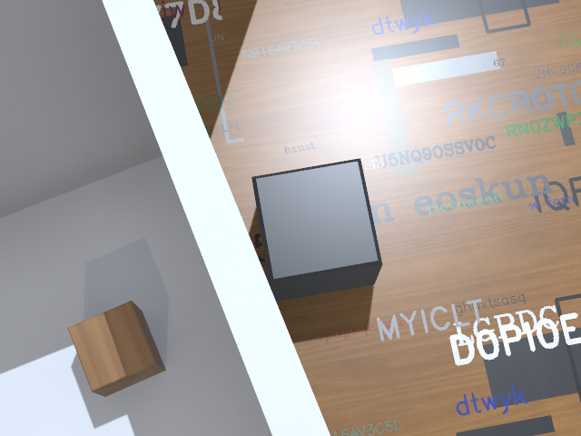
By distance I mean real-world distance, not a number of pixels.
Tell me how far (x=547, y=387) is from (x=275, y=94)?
0.165 m

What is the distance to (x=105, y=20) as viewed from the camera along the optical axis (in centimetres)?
27.7

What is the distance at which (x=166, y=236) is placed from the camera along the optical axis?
1.271ft

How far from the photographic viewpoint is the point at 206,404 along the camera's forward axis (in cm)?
37.0

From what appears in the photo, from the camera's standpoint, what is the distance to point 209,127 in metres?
0.403

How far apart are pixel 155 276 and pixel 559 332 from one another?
165 millimetres

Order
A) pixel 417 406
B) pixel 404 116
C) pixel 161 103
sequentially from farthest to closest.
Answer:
1. pixel 404 116
2. pixel 417 406
3. pixel 161 103

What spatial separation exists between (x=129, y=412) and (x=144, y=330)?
0.037 m

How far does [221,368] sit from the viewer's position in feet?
1.225

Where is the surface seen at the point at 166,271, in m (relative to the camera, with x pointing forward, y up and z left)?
(0.384, -0.022, 0.050)

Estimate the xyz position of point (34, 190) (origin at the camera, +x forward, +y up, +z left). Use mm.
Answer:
(377, 11, 102)

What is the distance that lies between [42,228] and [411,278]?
0.503 feet

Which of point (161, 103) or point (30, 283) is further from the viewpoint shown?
point (30, 283)

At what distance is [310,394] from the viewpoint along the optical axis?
0.206 meters

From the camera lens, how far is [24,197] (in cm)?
38.0

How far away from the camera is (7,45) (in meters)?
0.269

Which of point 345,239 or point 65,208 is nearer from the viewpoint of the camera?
point 345,239

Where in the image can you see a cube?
(317, 230)
